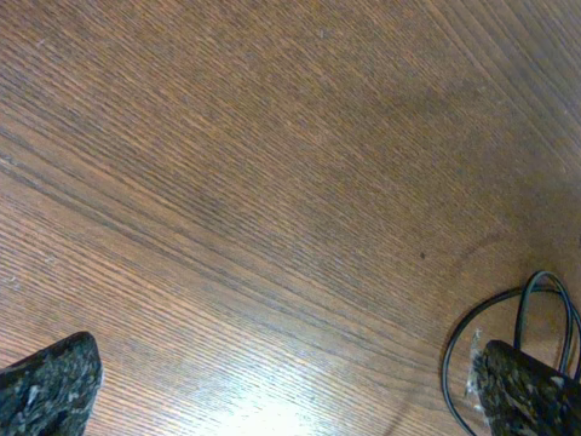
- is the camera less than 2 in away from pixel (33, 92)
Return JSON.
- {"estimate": false}
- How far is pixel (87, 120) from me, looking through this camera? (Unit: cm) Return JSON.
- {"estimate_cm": 15.7}
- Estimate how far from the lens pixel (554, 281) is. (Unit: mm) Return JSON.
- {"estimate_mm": 248}
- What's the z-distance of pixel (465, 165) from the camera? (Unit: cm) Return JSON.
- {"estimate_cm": 21.1}
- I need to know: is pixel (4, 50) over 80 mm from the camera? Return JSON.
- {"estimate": true}
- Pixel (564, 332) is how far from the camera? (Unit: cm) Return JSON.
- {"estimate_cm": 26.1}
